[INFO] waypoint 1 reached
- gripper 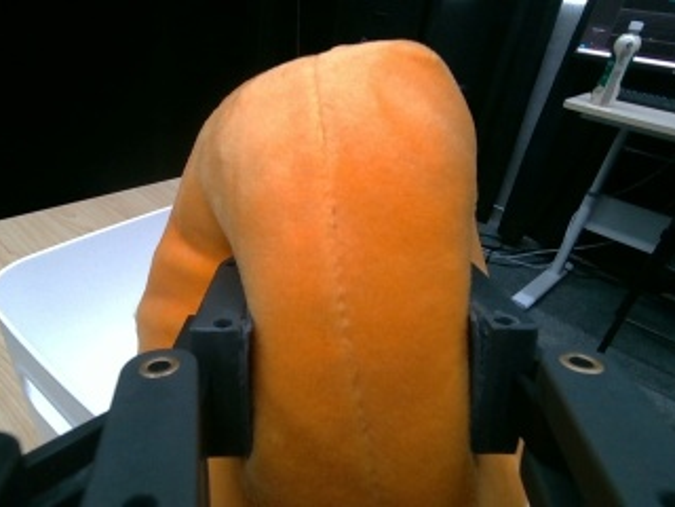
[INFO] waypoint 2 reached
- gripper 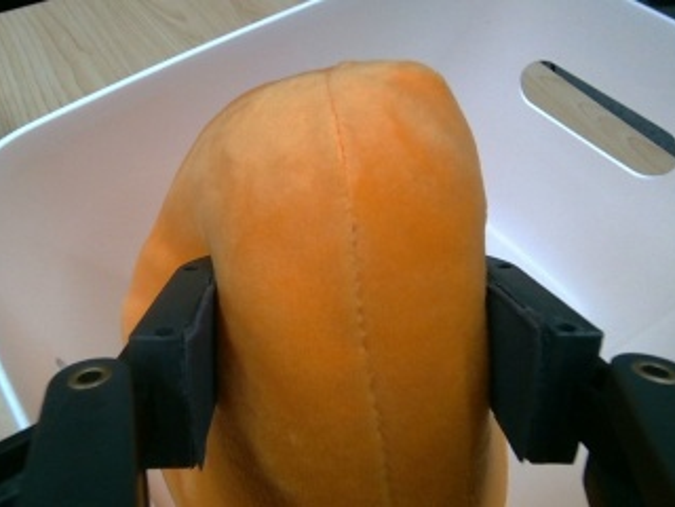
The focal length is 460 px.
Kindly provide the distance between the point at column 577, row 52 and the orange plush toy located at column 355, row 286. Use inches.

8.1 inches.

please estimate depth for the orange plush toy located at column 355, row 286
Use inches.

2.9 inches.

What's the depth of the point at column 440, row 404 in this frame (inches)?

3.0 inches.

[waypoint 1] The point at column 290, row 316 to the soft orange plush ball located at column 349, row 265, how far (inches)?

0.5 inches.

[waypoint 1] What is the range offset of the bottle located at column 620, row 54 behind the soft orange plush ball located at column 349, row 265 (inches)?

47.3 inches.

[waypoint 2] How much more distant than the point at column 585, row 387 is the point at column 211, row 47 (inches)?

3.2 inches.

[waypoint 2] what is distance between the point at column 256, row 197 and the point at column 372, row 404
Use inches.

1.5 inches.

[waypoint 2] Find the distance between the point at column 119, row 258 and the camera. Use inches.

6.9 inches.

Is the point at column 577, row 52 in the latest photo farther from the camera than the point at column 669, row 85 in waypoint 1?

No.

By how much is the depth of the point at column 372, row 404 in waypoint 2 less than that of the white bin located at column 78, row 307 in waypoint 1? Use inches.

8.5 inches.

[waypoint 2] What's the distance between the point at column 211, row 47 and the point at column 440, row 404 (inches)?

5.4 inches.

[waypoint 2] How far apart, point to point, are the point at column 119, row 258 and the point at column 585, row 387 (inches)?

6.4 inches.

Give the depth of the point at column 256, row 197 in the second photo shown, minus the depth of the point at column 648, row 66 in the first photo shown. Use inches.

-58.3 inches.

